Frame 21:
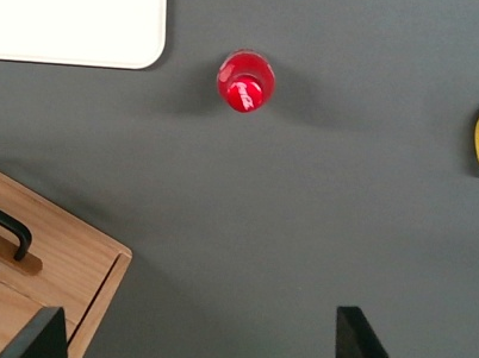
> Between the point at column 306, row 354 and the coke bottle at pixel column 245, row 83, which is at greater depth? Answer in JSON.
{"estimate": "point at column 306, row 354"}
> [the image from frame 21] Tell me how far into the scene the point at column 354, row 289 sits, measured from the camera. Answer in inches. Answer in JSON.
{"estimate_in": 23.7}
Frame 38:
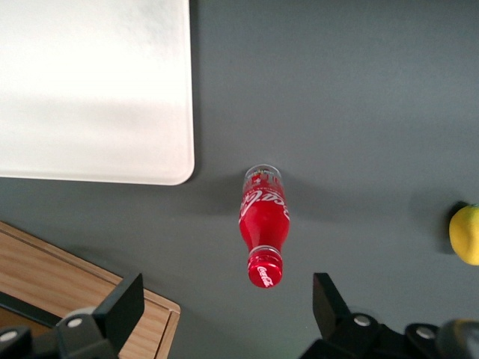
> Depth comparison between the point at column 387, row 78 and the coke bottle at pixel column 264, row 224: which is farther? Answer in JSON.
{"estimate": "point at column 387, row 78"}
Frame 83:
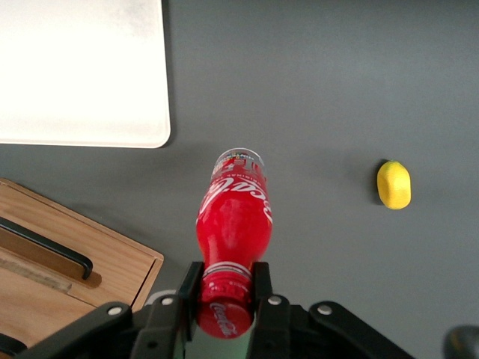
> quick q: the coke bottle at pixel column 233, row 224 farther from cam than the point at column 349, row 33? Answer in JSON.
{"estimate": false}
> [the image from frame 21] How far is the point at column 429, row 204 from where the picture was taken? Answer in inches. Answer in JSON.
{"estimate_in": 22.1}
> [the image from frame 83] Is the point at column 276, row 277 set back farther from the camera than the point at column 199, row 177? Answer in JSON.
{"estimate": true}
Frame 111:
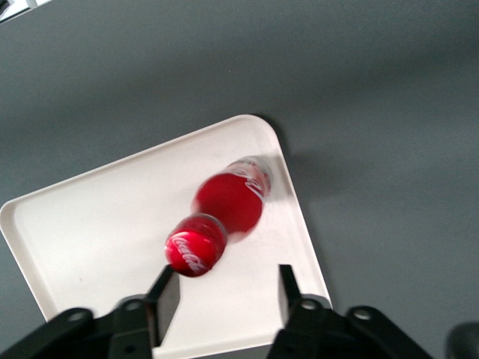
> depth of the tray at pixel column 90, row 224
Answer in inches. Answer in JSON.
{"estimate_in": 13.9}
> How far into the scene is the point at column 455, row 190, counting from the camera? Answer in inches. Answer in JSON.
{"estimate_in": 11.1}
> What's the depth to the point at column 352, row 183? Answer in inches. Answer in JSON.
{"estimate_in": 11.6}
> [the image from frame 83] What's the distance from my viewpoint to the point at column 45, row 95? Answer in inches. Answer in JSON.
{"estimate_in": 18.3}
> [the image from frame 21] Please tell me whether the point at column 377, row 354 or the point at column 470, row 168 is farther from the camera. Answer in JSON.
{"estimate": "point at column 470, row 168"}
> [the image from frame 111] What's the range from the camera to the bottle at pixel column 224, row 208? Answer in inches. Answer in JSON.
{"estimate_in": 7.3}
